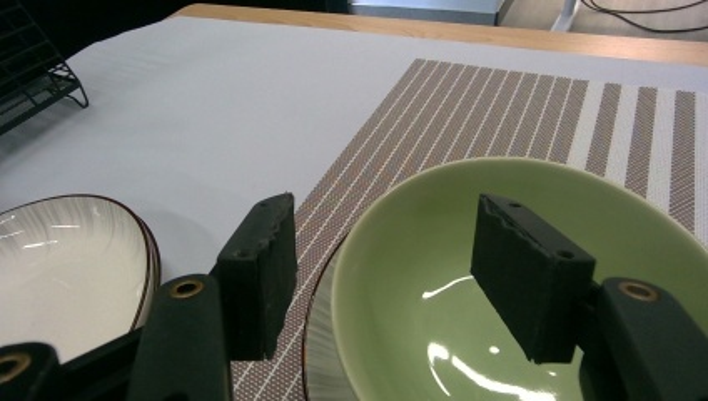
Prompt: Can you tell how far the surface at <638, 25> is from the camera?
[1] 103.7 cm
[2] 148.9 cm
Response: 2

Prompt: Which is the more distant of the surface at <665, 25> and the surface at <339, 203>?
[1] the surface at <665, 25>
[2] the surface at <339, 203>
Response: 1

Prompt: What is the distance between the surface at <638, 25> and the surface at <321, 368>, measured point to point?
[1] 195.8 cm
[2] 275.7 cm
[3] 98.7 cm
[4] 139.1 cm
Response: 1

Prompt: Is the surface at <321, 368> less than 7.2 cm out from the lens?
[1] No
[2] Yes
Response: 1

